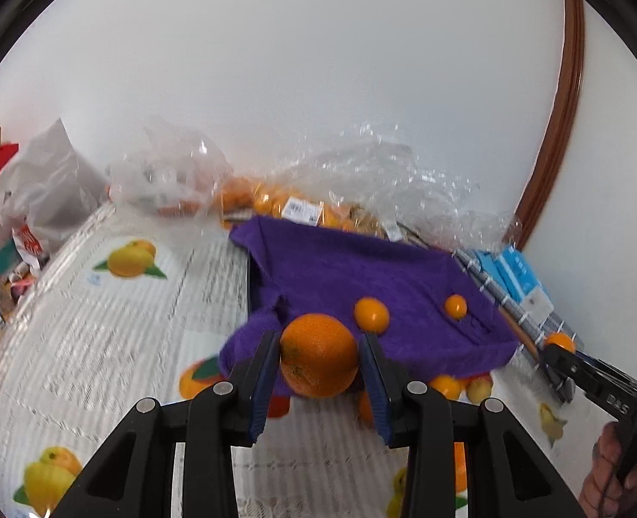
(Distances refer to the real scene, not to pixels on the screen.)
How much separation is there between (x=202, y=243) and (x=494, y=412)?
32.3 centimetres

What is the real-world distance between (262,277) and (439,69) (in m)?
0.534

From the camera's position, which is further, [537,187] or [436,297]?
[537,187]

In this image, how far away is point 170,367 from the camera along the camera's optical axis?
162 millimetres

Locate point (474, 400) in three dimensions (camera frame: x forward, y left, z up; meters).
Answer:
(0.203, -0.157, -0.140)

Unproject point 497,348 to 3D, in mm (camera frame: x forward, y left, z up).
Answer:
(238, -205, -100)

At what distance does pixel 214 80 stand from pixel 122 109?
0.191 metres

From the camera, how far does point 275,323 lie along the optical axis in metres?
0.177

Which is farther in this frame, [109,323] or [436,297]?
[436,297]

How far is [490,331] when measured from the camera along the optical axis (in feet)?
0.993

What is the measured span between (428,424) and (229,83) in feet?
1.651

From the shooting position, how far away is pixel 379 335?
9.83 inches

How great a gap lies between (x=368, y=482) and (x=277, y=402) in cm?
9.0

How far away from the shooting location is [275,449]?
13.8 cm

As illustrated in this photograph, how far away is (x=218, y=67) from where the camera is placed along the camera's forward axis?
34.4 cm

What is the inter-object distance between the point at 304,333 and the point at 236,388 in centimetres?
4.6

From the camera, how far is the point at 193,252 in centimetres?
28.3

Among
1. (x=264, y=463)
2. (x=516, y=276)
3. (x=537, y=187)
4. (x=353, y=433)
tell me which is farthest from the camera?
(x=537, y=187)

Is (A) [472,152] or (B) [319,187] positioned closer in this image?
(B) [319,187]

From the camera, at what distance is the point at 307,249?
13.39 inches

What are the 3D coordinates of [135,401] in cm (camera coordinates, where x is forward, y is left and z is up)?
(12.8, 12.6, -9.6)

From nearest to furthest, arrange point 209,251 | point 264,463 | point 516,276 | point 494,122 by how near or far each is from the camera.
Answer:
point 264,463
point 209,251
point 516,276
point 494,122

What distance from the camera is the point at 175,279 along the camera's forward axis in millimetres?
239
